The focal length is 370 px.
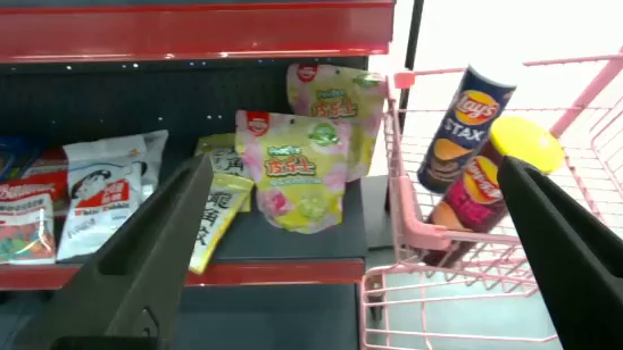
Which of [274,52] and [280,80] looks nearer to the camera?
[274,52]

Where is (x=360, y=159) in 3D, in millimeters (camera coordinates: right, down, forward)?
(92, -27, 697)

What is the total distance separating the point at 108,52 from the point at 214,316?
2.642ft

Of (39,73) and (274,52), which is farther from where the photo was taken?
(39,73)

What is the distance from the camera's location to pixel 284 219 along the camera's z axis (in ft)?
2.052

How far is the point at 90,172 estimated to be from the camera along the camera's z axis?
2.269ft

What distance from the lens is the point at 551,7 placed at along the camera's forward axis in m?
2.371

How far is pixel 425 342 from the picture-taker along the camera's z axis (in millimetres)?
996

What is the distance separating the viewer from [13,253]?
0.635 metres

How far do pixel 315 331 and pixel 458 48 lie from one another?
1.829 metres

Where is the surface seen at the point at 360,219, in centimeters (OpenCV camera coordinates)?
(8.6, 8.0, 65.3)

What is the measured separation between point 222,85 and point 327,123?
27.7 centimetres

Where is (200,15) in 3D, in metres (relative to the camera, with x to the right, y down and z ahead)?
(-0.086, -0.124, 0.294)

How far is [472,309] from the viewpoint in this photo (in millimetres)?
1066

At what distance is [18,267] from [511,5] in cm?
280.5

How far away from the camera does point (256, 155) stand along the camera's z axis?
57.2cm

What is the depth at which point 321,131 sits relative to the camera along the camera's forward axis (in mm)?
538

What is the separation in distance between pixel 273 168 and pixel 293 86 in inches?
6.50

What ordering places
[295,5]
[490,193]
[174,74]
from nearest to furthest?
[295,5]
[490,193]
[174,74]

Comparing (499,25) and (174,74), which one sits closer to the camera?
(174,74)

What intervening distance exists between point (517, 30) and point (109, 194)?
2.409 metres

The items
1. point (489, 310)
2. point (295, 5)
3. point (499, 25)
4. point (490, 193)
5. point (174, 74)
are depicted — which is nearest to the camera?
point (295, 5)

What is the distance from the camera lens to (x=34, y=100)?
74.6cm
